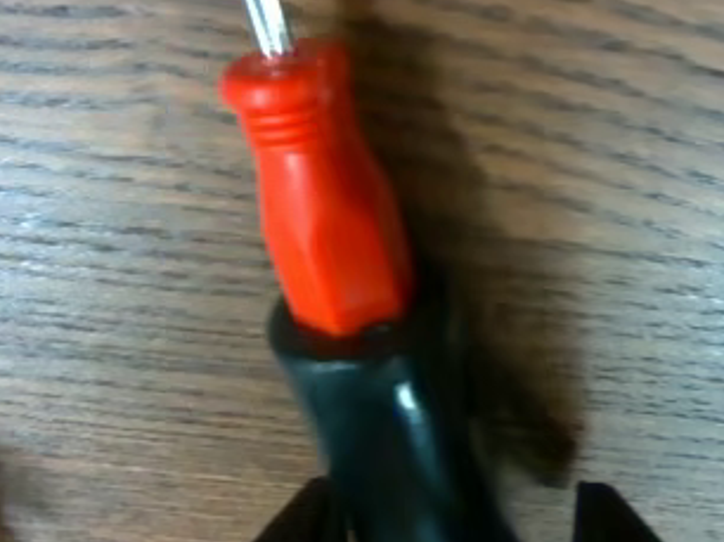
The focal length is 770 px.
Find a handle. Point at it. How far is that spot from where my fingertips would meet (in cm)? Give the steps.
Where the fingertips would meet: pixel (459, 516), depth ≈ 9.5 cm
Handle: pixel (334, 235), depth ≈ 6.7 cm
Ahead = object depth - fingertip depth = 6.7 - 9.5 = -2.8 cm
Right of the fingertips ≈ -1.1 cm
Down from the fingertips ≈ -3.5 cm
Distance = √(ahead² + right² + down²) = √((-2.8)² + (-1.1)² + (-3.5)²) = 4.6 cm
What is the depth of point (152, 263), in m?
0.081
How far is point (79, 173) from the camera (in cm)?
7.5
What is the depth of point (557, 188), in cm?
7.6
